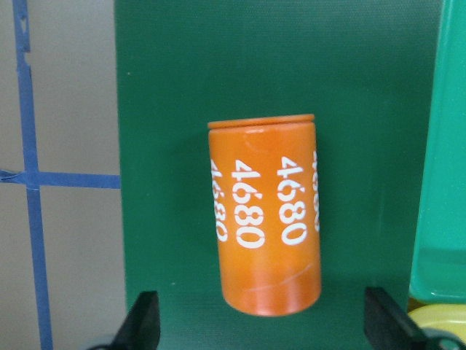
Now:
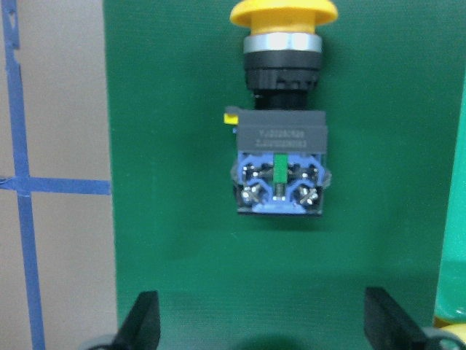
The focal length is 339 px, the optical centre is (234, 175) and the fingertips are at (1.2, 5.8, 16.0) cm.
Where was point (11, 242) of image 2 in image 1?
[20, 234]
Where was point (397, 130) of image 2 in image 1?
[375, 122]
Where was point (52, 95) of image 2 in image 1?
[61, 95]
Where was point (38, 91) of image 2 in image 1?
[48, 91]
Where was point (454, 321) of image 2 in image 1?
[429, 302]
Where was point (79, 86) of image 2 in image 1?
[87, 86]
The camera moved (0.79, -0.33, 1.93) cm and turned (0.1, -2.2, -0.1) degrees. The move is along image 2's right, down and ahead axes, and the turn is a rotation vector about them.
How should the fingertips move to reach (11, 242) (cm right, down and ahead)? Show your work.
In image 1: (20, 234)
Lens distortion: small
Corrected for the turn = (20, 234) rotated by (-0.1, 2.2, 0.1) degrees = (38, 233)
Shift in x = 38 − 11 = 27 px
Pixels from centre = 38 − 234 = -196 px
Depth = (focal length × move right − pixels from centre × move ahead) ÷ shift = (339 × 0.79 − (-196) × 1.93) ÷ 27 = (267.81 − (-378.28)) ÷ 27 = 646.09 ÷ 27 = 23.9 cm
Right of the camera = (x − centre x) × depth ÷ focal length = (11 − 234) × 23.9 ÷ 339 = -15.7 cm
Down from the camera = (y − centre y) × depth ÷ focal length = (242 − 175) × 23.9 ÷ 339 = 4.7 cm
From the fingertips = (right, down, depth) − fingertips = (-15.7, 4.7, 23.9) − (1.2, 5.8, 16.0) = (-16.9, -1.1, 7.9) cm
Would closing now pinch that exact spot? no
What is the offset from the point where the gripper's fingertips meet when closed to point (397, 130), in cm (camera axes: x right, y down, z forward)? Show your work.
In image 1: (375, 122)
Lens distortion: small
Corrected for the turn = (375, 122) rotated by (-0.1, 2.2, 0.1) degrees = (391, 122)
Shift in y = 122 − 130 = -8 px, too small to triangulate
Depth by eye ≈ 14.2 cm
Right of the camera = (x − centre x) × depth ÷ focal length = (397 − 234) × 14.2 ÷ 339 = 6.8 cm
Down from the camera = (y − centre y) × depth ÷ focal length = (130 − 175) × 14.2 ÷ 339 = -1.9 cm
From the fingertips = (right, down, depth) − fingertips = (6.8, -1.9, 14.2) − (1.2, 5.8, 16.0) = (5.6, -7.7, -1.8) cm
Would closing now pinch that exact spot? no
